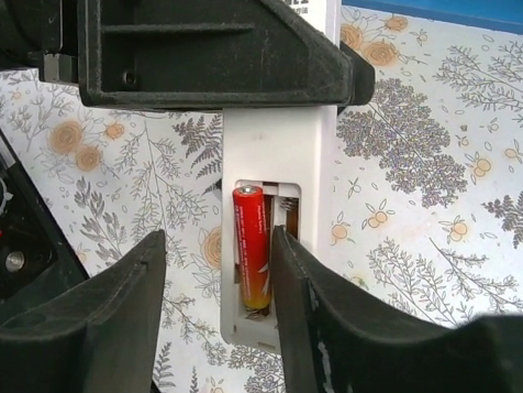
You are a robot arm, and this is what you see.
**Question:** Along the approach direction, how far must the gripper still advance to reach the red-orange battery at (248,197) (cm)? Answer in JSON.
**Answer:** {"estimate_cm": 0.5}

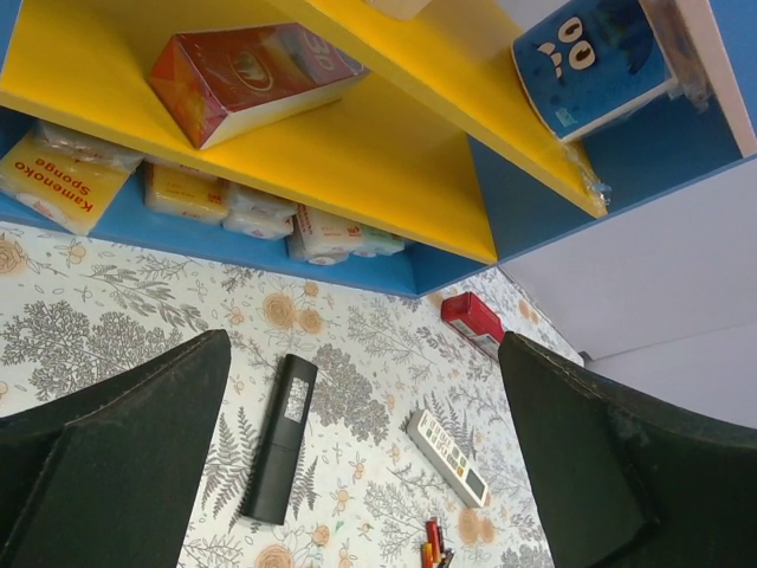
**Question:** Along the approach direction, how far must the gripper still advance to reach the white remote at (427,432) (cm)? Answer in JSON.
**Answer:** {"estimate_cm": 14.3}

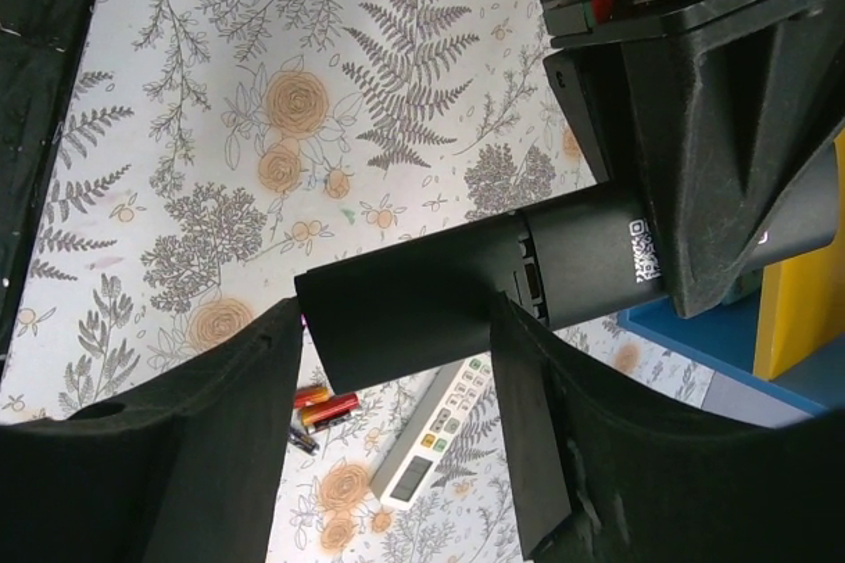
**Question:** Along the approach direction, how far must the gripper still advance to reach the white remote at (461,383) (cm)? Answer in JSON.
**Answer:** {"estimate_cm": 10.6}

